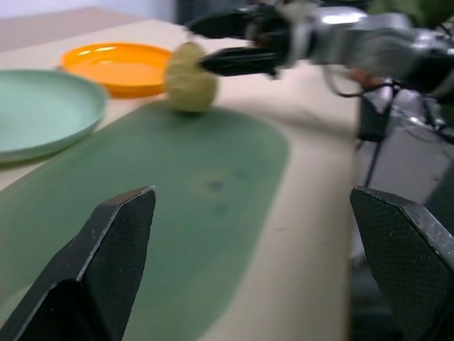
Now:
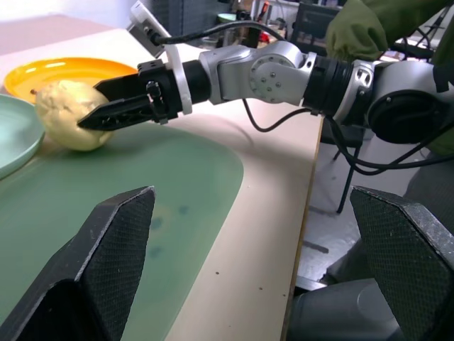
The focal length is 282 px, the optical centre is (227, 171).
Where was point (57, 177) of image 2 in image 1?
[121, 144]
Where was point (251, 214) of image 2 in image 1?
[303, 182]
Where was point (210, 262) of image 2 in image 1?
[269, 220]
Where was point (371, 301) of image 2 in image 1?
hidden
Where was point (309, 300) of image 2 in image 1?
hidden
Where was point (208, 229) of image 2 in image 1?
[264, 192]
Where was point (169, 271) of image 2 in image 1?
[233, 225]
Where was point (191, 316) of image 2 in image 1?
[257, 264]
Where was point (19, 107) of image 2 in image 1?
[80, 84]
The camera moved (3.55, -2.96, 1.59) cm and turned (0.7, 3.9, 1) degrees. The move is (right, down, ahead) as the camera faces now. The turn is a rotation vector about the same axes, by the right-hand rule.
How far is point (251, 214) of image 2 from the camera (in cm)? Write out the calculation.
Same point in image 1: (303, 182)
Lens distortion: small
Without the rotation = (303, 182) rotated by (-0.7, -3.9, -1) degrees = (283, 184)
Disparity in x = 283 - 251 = 32 px
Pixels from centre = 283 - 227 = 56 px
Depth = (focal length · move right - pixels from centre · move ahead) / disparity = (282 · 3.55 - 56 · 1.59) / 32 = (1001.1 - 89.04) / 32 = 912.06 / 32 = 28.5 cm
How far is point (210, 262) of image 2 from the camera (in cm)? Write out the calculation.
Same point in image 1: (269, 220)
Lens distortion: small
Without the rotation = (269, 220) rotated by (-0.7, -3.9, -1) degrees = (250, 223)
Disparity in x = 250 - 210 = 40 px
Pixels from centre = 250 - 227 = 23 px
Depth = (focal length · move right - pixels from centre · move ahead) / disparity = (282 · 3.55 - 23 · 1.59) / 40 = (1001.1 - 36.57) / 40 = 964.53 / 40 = 24.1 cm
